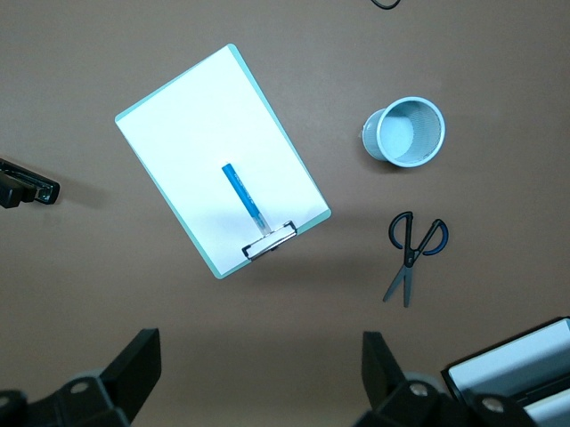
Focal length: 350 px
range to point x=354, y=133: 0.541 m
estimated depth of point x=427, y=15: 0.512 m
point x=318, y=185 distance from point x=390, y=66: 0.213 m
camera depth of point x=390, y=66: 0.525 m
measured distance point x=354, y=133 to point x=427, y=15: 0.203 m
distance from point x=499, y=33 to point x=151, y=296: 0.694 m
